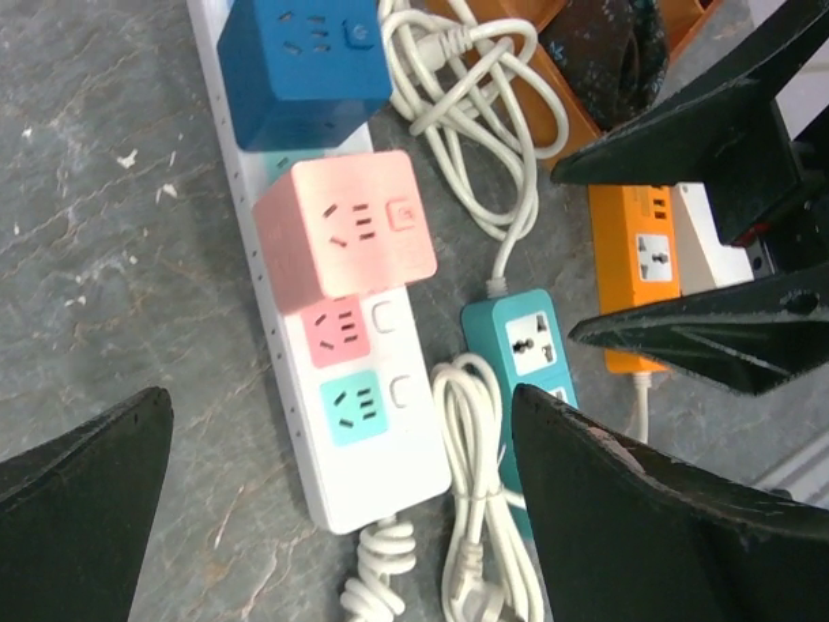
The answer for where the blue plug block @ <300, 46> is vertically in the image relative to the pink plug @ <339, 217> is up.
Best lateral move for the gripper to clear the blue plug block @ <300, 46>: right.
